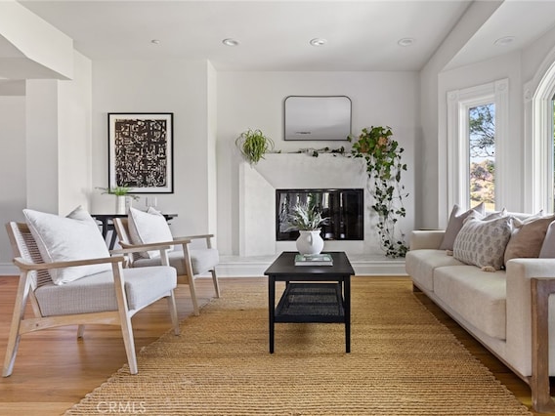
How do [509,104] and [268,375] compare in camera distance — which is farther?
[509,104]

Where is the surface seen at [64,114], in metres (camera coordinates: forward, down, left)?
(4.32, -1.05, 2.40)

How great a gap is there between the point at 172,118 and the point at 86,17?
4.62ft

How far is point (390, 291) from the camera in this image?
3663 mm

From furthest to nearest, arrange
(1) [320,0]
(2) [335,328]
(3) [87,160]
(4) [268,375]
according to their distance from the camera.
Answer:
(3) [87,160] > (1) [320,0] > (2) [335,328] > (4) [268,375]

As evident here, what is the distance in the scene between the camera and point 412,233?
3.68m

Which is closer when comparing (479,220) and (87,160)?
(479,220)

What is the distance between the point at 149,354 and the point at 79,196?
308cm

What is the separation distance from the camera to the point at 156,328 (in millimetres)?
2696

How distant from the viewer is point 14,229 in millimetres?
2009

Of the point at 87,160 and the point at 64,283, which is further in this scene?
the point at 87,160

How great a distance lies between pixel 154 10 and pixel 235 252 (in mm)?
3022

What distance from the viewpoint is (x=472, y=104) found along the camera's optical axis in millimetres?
4315

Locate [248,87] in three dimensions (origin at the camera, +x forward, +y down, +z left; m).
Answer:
(5.24, -1.67, 0.40)

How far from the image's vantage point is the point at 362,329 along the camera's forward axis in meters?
2.56

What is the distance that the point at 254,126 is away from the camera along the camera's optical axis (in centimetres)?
523

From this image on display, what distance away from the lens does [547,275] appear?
1561 mm

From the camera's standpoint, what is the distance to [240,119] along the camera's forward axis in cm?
524

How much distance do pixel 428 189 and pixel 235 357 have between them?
375cm

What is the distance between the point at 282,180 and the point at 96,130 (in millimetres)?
2474

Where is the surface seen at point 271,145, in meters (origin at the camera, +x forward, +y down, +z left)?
(5.21, -0.85, 0.08)

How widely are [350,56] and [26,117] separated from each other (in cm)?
375

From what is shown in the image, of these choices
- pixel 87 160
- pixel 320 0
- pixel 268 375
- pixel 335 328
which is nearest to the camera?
pixel 268 375
